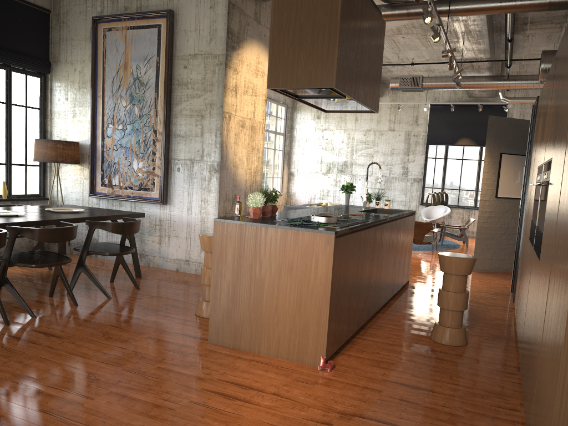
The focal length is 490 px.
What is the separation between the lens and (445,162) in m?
17.1

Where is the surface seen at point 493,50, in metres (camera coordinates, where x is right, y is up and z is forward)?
(5.22, 4.43, 12.22)

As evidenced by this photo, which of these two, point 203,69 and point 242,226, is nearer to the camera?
point 242,226

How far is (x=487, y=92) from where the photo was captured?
15371 millimetres

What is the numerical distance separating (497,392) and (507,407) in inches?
10.9

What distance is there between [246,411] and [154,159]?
5581 mm

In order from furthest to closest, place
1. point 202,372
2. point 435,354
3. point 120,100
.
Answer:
point 120,100, point 435,354, point 202,372

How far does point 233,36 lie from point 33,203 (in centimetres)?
475

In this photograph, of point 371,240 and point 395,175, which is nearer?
point 371,240

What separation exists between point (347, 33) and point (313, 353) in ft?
9.56

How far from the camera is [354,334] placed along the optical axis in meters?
5.52

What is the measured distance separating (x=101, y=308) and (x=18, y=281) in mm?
1879

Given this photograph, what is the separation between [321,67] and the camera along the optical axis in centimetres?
432

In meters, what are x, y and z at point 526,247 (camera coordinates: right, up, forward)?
(2.85, -0.22, 5.80)

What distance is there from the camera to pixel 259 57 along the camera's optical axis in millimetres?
8592

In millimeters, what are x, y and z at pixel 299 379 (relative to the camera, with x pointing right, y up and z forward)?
(130, -1288, 4200)

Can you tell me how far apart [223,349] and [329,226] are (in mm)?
1583

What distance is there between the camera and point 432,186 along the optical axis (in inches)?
682

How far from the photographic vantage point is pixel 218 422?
11.2ft

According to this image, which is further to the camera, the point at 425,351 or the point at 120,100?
the point at 120,100

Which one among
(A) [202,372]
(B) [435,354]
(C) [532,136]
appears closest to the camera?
(A) [202,372]

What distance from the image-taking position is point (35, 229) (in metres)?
5.28

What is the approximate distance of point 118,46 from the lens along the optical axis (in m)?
8.33
